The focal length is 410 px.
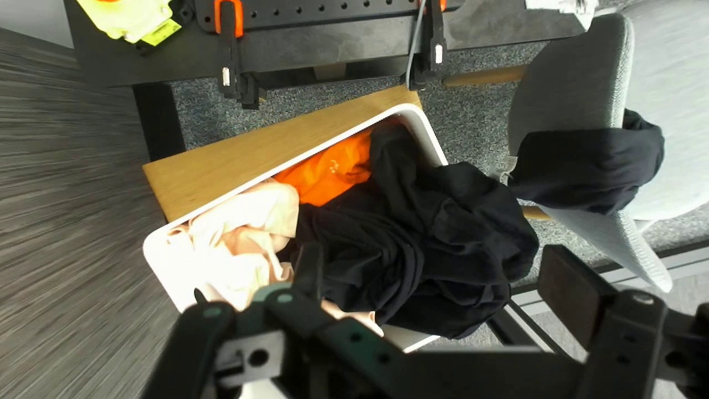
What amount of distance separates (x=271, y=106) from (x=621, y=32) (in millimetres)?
959

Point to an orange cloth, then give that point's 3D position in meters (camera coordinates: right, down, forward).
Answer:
(332, 169), at (-0.035, -0.047, 0.599)

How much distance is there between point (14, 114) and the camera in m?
0.621

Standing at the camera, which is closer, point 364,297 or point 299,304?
point 299,304

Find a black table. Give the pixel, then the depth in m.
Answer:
[343, 47], 0.471 m

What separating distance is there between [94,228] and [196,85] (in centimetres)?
63.2

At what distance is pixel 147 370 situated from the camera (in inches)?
33.61

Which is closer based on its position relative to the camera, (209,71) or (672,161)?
(209,71)

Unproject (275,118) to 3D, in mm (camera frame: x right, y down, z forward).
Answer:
(-255, -262, 1277)

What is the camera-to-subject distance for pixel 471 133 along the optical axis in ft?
4.308

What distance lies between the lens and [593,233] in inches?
24.66

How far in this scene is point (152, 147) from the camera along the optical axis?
105.2 centimetres

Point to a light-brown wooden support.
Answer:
(238, 161)

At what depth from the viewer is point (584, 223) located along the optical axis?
63.3 cm

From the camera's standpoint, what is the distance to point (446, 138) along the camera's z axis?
1313 millimetres

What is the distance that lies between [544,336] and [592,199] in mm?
686

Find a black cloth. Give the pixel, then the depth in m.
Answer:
[587,165], 0.534 m

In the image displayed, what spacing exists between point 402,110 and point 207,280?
371 millimetres

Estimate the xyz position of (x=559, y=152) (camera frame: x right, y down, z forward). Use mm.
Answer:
(292, -71, 585)

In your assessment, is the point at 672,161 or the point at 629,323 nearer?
the point at 629,323

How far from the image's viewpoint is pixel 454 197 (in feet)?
1.589
